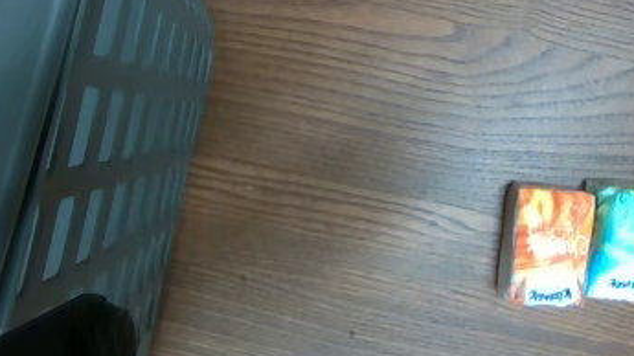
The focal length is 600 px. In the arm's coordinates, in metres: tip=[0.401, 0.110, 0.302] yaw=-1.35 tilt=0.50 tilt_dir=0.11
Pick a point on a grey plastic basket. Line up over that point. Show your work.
Grey plastic basket: at (15, 24)
Spot straight below the gripper: (379, 190)
Error right in the picture ≈ -0.075 m
Error up in the picture ≈ 0.053 m
Picture right, in the arm's axes = (cos(yaw), sin(yaw)) = (cos(-1.35), sin(-1.35)) = (0.219, -0.976)
Picture up, in the arm's axes = (-sin(yaw), cos(yaw)) = (0.976, 0.219)
Move = error right · picture right + error up · picture up = -0.075 · (0.219, -0.976) + 0.053 · (0.976, 0.219) = (0.035, 0.085) m
Goal = tip + move = (0.401, 0.110) + (0.035, 0.085) = (0.436, 0.195) m
Distance to move = √(0.035² + 0.085²) = 0.092 m
Lined up before moving (within 0.02 m)? 0.092 ≥ 0.02, so no
